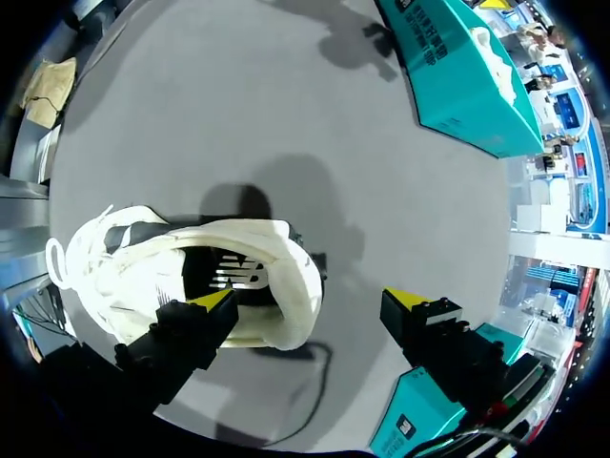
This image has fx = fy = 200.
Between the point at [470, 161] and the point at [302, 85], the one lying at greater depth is the point at [470, 161].
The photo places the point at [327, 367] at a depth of 22 cm.
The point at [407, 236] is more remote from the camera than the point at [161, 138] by 7 cm.
